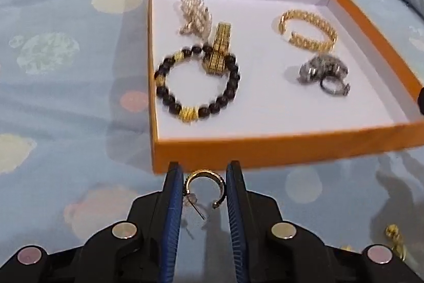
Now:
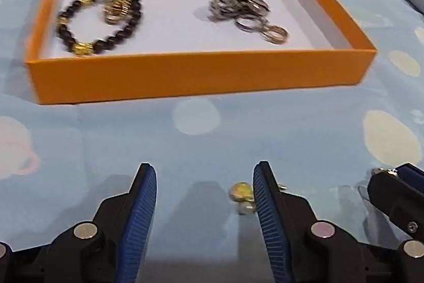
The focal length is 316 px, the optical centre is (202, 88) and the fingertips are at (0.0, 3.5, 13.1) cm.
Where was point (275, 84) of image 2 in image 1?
[364, 152]
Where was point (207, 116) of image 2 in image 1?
[313, 184]
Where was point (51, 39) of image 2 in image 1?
[155, 102]
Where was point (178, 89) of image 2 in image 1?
[289, 161]
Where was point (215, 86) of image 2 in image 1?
[318, 156]
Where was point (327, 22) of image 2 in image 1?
[397, 84]
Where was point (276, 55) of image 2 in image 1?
[370, 131]
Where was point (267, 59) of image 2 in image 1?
[363, 135]
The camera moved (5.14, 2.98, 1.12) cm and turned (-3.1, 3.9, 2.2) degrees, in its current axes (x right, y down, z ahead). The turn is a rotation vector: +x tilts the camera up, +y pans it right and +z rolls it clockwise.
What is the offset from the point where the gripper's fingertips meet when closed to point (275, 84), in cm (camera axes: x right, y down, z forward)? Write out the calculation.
In image 1: (364, 152)
Lens distortion: too large to triangulate
Depth by eye: about 18.1 cm
Right of the camera = (x - centre x) * depth / focal length = (275 - 202) * 18.1 / 316 = 4.2 cm
Down from the camera = (y - centre y) * depth / focal length = (84 - 88) * 18.1 / 316 = -0.2 cm
Offset = (right, down, depth) - fingertips = (4.2, -0.2, 18.1) - (0.0, 3.5, 13.1) = (4.2, -3.7, 5.0) cm
Between the fingers? no
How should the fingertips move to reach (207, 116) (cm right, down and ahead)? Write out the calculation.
In image 1: (313, 184)
Lens distortion: too large to triangulate
Depth by eye: about 16.5 cm
Right of the camera = (x - centre x) * depth / focal length = (207 - 202) * 16.5 / 316 = 0.3 cm
Down from the camera = (y - centre y) * depth / focal length = (116 - 88) * 16.5 / 316 = 1.5 cm
Offset = (right, down, depth) - fingertips = (0.3, 1.5, 16.5) - (0.0, 3.5, 13.1) = (0.3, -2.0, 3.4) cm
Between the fingers? no
